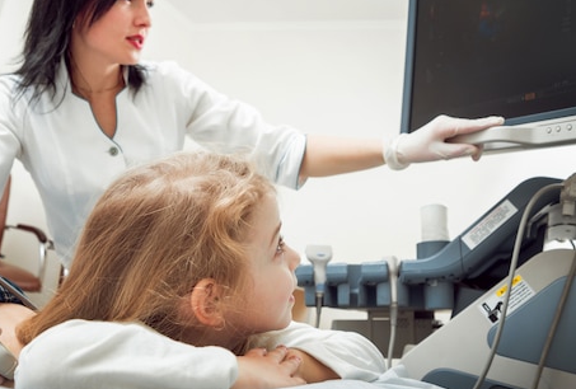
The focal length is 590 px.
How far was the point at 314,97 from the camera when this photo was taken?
4116 mm

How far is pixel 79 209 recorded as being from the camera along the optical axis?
136 centimetres

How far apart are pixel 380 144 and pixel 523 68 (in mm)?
343

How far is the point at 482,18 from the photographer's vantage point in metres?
1.11

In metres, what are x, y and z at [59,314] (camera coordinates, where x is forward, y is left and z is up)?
(0.69, 0.27, -0.14)

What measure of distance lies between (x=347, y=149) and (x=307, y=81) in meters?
2.91

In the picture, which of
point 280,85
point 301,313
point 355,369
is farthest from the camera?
point 280,85

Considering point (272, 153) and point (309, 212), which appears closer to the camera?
point (272, 153)

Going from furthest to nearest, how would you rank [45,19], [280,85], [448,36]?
[280,85] > [45,19] > [448,36]

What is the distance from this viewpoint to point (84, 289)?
69 cm

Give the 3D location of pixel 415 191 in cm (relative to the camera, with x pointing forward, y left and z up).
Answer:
(370, -78, 2)

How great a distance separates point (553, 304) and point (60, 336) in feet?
2.19

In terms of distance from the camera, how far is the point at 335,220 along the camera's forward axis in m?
3.86

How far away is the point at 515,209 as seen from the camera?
991 millimetres

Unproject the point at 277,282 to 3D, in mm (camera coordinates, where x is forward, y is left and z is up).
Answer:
(753, 13, -113)

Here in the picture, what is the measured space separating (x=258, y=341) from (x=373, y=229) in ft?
9.86

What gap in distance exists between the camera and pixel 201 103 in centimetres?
152

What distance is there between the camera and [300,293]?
102 inches

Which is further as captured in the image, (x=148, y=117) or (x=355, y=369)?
(x=148, y=117)

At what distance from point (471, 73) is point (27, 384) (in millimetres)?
925

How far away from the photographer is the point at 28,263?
3.49 m

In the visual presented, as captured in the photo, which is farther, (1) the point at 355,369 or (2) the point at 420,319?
(2) the point at 420,319

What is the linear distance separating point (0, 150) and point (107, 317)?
28.8 inches
